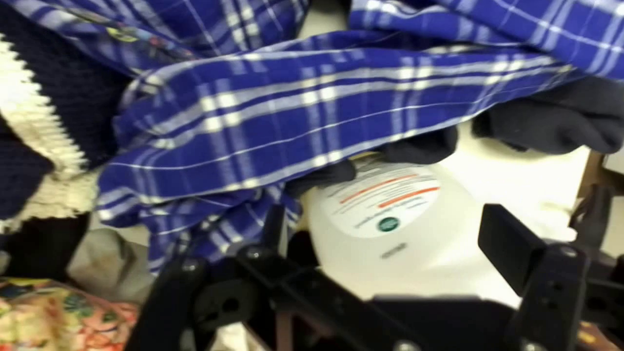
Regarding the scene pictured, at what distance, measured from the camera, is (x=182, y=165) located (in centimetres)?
24.9

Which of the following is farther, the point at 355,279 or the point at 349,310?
the point at 355,279

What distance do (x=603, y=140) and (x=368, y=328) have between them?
1.561ft

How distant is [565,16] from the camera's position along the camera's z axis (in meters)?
0.251

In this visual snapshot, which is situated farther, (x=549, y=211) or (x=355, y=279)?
(x=549, y=211)

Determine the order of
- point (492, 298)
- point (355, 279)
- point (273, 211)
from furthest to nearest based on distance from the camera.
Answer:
1. point (355, 279)
2. point (492, 298)
3. point (273, 211)

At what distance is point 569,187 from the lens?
51.7 centimetres

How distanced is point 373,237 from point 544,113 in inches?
10.20

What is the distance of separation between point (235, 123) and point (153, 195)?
0.078 meters

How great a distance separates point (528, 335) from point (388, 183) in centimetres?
25.6

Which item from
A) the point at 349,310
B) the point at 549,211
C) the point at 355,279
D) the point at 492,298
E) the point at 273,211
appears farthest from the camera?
the point at 549,211

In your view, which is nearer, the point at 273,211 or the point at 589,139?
the point at 273,211

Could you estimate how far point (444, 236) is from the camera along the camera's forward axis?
0.818 feet

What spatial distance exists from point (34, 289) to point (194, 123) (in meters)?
0.184

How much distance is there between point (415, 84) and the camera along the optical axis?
27.3 centimetres

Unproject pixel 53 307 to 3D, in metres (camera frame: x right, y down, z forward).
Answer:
(-0.192, 0.096, 0.263)

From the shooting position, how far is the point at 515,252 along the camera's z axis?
13.3 cm

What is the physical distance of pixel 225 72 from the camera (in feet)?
0.762

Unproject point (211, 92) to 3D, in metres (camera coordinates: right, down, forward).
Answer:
(-0.067, -0.055, 0.233)

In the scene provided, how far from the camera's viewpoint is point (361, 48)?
0.268 meters

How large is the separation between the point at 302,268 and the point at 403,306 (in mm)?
28

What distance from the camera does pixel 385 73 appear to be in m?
0.258

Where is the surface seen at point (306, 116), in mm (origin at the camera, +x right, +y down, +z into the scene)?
(-6, -43, 257)
